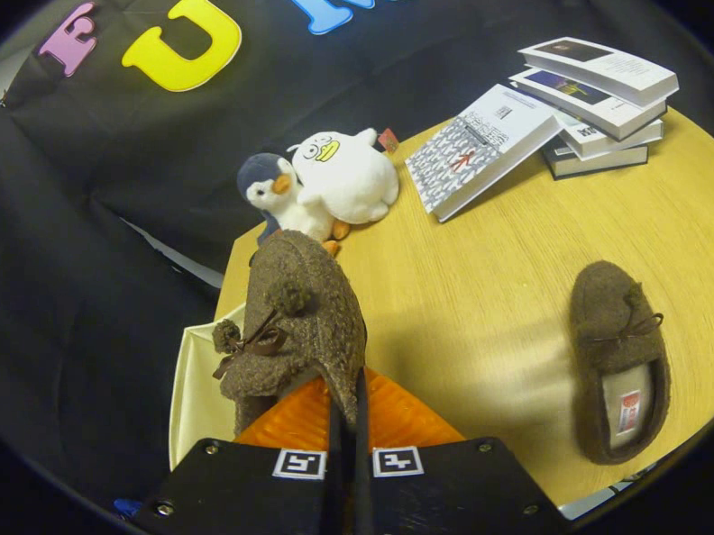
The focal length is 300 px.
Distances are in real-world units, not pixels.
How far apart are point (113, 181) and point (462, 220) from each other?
41.58 inches

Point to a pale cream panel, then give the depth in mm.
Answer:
(202, 398), 312 mm

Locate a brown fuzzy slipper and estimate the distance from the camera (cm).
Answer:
(297,317), 13.8 cm

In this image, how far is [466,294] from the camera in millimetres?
357

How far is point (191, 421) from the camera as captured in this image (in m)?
0.276

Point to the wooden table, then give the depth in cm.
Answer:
[486, 299], 33.7 cm

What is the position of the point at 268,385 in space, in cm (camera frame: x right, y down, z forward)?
(-4.1, 6.3, 12.3)

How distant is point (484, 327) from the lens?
0.322 meters

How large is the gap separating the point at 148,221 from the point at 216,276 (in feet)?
1.257

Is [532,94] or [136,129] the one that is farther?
[136,129]

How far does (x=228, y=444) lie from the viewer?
6.9cm

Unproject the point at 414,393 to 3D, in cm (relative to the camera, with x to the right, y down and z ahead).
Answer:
(7.1, 17.9, 33.1)

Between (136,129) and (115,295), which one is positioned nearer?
(136,129)

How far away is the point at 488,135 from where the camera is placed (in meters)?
0.366

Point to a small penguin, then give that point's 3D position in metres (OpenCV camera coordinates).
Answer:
(274, 191), at (-0.131, -0.138, 0.443)

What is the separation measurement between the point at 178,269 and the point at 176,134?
0.568m

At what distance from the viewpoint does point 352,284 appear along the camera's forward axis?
0.478 metres

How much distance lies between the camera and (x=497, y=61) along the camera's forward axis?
20.43 inches

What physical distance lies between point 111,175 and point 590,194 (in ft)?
4.037

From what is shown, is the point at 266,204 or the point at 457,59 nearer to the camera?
the point at 266,204

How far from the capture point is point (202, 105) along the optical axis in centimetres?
59.3
